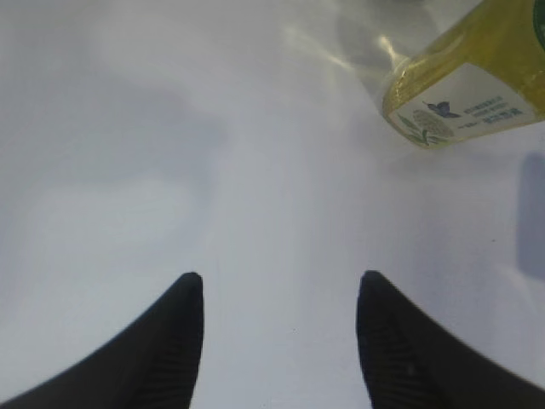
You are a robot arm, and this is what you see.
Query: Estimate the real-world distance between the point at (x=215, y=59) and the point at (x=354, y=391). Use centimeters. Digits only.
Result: 25.2
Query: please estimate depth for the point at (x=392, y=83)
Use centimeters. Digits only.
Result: 29.5
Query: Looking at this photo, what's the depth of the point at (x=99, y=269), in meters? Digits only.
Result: 0.284
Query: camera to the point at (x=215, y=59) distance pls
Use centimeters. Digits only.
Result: 29.6
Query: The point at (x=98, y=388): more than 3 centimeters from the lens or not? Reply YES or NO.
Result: YES.
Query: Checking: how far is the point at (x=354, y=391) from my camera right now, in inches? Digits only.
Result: 11.6
